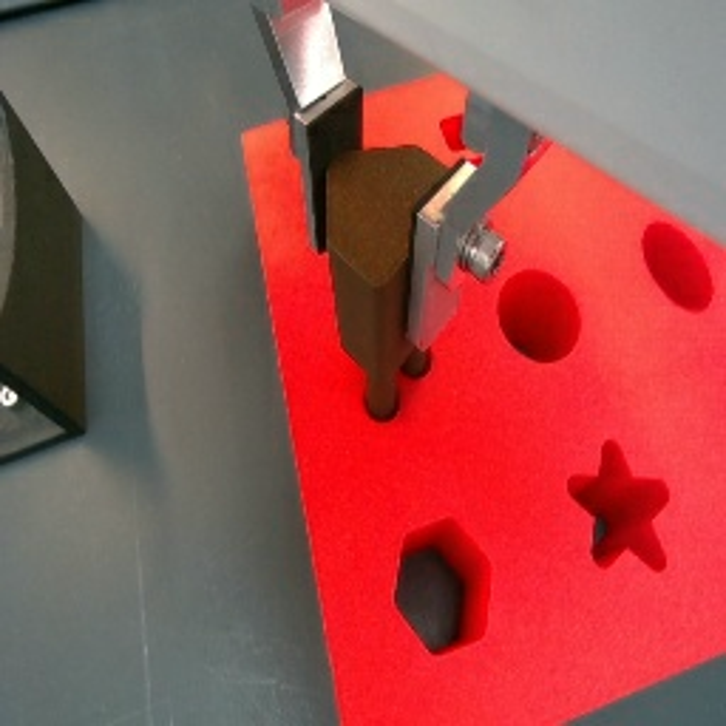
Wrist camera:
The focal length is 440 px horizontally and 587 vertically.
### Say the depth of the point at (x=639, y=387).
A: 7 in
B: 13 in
A: 7 in

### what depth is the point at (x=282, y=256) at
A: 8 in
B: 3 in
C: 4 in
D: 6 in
A: 8 in

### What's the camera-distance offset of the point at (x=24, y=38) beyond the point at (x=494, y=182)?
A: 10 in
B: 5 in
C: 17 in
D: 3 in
A: 10 in

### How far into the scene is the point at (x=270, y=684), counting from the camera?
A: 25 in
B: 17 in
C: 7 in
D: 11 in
C: 7 in

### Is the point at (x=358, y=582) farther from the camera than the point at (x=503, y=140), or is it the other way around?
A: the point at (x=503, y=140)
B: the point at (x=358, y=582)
B: the point at (x=358, y=582)

